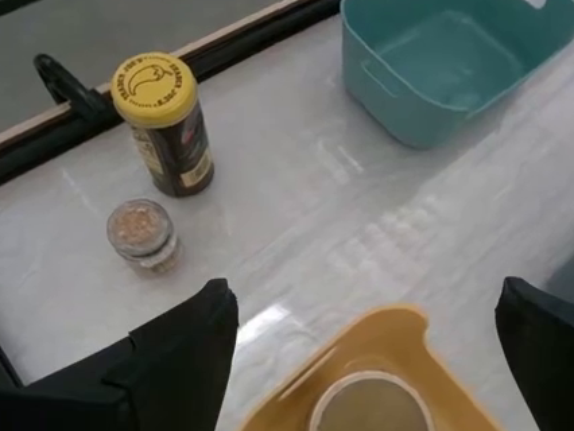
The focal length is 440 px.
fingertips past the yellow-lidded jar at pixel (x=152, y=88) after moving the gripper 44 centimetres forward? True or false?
True.
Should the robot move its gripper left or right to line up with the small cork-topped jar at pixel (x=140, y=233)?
Left.
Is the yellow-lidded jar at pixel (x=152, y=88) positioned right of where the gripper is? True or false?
False.
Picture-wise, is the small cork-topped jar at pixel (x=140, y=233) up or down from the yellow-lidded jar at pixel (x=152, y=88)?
Down.
